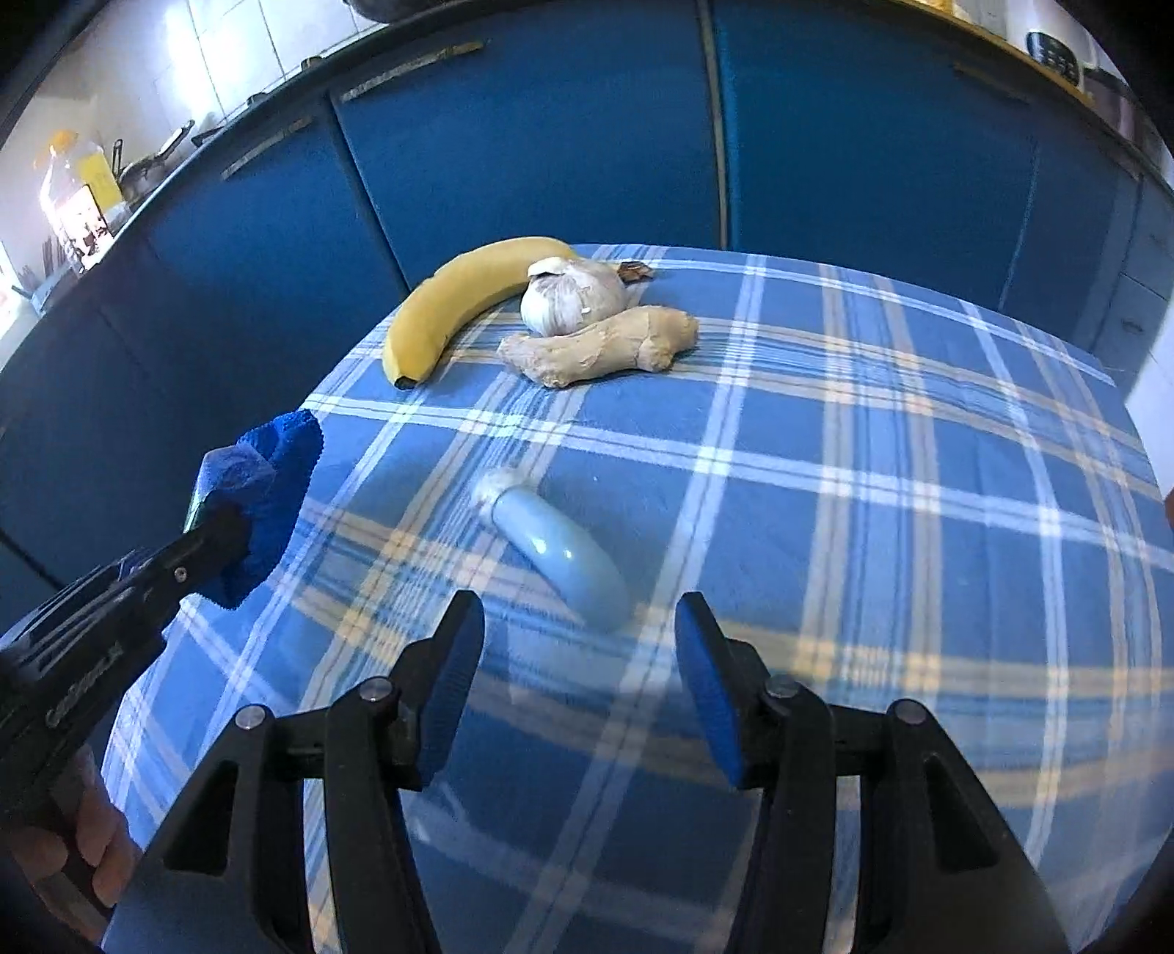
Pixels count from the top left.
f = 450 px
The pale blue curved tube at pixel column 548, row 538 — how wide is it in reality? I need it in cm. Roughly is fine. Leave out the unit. 2
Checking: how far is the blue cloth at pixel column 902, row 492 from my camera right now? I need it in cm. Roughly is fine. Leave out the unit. 14
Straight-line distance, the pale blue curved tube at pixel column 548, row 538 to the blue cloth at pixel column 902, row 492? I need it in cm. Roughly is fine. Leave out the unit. 13
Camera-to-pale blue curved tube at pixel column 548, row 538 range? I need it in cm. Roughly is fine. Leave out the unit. 13
